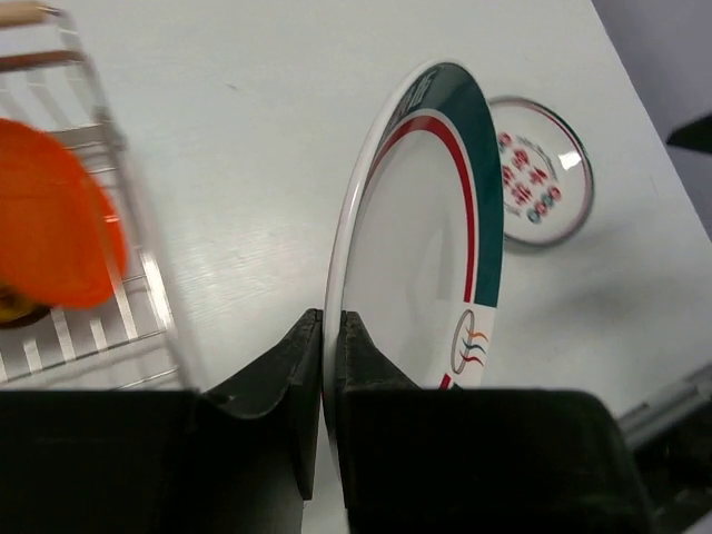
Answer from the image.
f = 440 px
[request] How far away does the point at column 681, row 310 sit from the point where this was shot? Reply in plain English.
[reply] The point at column 681, row 310 appears at a camera distance of 23 inches.
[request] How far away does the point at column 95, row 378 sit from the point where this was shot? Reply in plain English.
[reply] The point at column 95, row 378 appears at a camera distance of 15 inches.
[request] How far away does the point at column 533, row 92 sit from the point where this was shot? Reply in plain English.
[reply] The point at column 533, row 92 appears at a camera distance of 24 inches.
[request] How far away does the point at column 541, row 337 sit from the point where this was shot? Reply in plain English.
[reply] The point at column 541, row 337 appears at a camera distance of 21 inches.
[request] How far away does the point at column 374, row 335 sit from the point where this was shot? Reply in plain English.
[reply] The point at column 374, row 335 appears at a camera distance of 8 inches.
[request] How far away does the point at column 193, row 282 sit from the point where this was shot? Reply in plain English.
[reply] The point at column 193, row 282 appears at a camera distance of 17 inches.
